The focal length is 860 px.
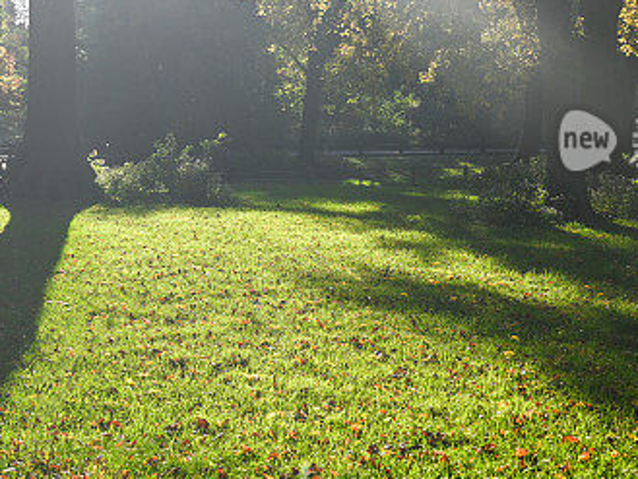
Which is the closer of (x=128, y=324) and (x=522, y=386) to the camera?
(x=522, y=386)

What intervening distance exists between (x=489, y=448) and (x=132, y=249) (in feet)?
28.0

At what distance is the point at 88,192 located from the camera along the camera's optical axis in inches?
769

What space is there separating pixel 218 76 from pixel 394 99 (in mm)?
19190

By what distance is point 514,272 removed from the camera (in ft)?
41.2

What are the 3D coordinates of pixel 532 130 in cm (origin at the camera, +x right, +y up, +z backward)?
(733, 386, -3076)

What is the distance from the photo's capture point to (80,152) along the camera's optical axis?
1984 cm

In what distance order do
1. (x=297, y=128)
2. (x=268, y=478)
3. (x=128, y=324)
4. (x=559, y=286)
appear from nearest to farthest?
1. (x=268, y=478)
2. (x=128, y=324)
3. (x=559, y=286)
4. (x=297, y=128)

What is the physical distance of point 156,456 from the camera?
5.39 metres

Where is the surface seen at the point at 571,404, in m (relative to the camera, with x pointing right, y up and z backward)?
(1.83, -1.19, -6.82)

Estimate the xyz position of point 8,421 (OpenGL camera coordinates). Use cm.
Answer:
(-214, -125, -586)

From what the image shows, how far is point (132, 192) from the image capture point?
67.2 feet

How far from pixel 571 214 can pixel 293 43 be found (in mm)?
18825

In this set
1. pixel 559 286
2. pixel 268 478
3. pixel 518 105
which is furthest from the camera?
pixel 518 105

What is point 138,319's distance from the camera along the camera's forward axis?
900cm

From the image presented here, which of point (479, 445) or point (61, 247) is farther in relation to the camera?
point (61, 247)

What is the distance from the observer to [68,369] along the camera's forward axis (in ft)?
23.5

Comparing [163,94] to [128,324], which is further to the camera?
[163,94]

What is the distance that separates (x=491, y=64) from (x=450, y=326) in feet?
76.8

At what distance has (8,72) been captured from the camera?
45778 mm

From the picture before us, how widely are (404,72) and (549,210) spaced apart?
17.3 metres

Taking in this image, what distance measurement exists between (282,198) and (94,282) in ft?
43.9

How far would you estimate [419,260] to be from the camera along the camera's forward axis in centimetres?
1339
